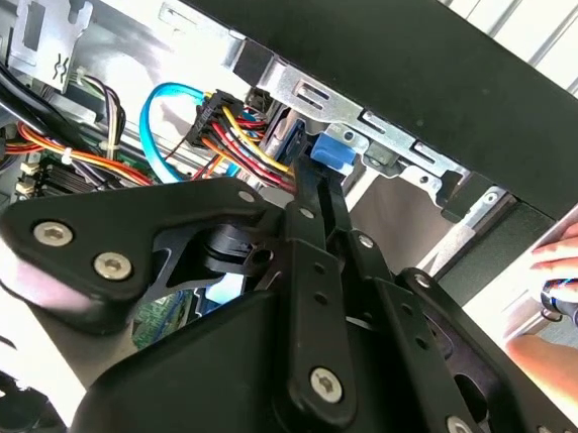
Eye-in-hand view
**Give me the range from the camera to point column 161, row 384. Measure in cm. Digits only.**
6.0

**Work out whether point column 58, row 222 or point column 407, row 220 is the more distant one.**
point column 407, row 220

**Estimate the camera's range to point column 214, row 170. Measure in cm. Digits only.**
26.1

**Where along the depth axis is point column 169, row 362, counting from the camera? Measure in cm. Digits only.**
6.4

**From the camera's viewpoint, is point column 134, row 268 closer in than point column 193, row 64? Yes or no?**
yes

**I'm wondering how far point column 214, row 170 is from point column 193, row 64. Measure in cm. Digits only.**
8.6

